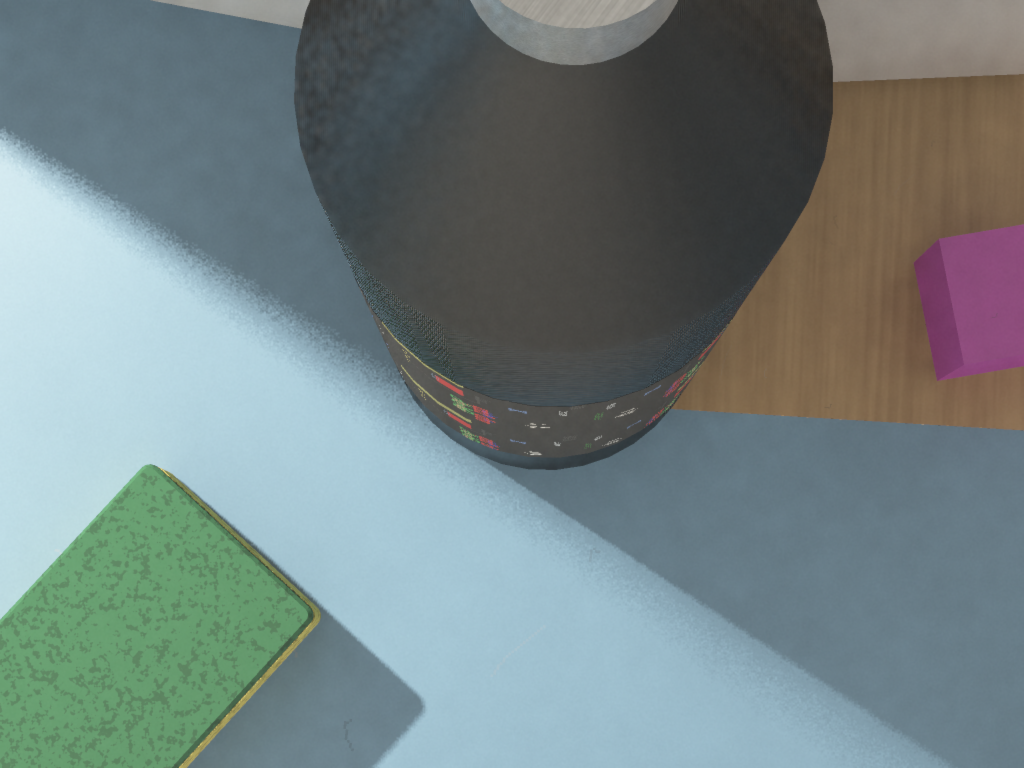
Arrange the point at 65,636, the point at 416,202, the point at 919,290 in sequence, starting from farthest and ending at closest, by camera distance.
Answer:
the point at 919,290 > the point at 65,636 > the point at 416,202

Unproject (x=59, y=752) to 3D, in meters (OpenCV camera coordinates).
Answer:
(-0.117, 0.095, 0.514)

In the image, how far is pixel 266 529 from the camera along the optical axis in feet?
1.795

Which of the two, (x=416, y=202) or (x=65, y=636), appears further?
(x=65, y=636)

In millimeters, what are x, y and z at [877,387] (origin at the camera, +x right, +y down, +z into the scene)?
(101, 1, 551)

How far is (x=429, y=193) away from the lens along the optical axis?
0.297 m

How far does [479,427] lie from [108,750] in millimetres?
137

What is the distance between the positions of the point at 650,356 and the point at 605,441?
0.148 metres

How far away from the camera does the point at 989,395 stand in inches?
21.68

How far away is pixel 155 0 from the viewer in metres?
0.565

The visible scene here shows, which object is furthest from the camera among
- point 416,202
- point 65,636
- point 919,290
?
point 919,290

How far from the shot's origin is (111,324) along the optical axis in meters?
0.555

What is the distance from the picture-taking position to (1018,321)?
0.519 m

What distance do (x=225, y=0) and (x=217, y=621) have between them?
0.172 meters

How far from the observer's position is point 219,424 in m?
0.551

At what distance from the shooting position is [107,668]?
0.517m

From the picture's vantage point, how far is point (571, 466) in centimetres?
54.5

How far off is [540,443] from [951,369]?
128 millimetres

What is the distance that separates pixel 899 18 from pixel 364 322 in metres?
0.167

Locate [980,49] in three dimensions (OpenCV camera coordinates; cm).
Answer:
(12.6, -9.0, 53.3)

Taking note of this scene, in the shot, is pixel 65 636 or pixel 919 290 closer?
pixel 65 636

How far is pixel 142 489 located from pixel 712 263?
0.253 m
